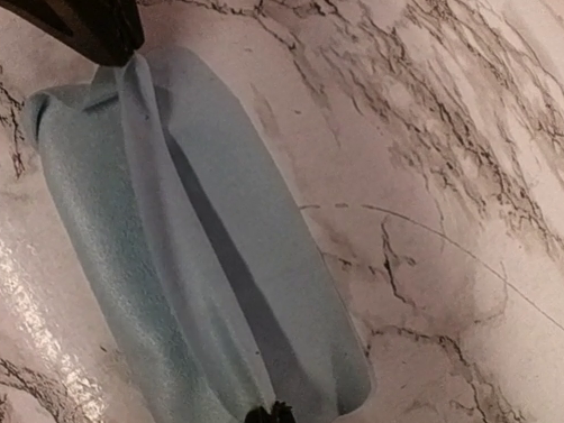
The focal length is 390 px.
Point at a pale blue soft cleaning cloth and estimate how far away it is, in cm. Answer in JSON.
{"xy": [226, 316], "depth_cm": 10.4}
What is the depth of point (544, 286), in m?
0.146
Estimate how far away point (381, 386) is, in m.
0.123
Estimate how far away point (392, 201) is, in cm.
13.1
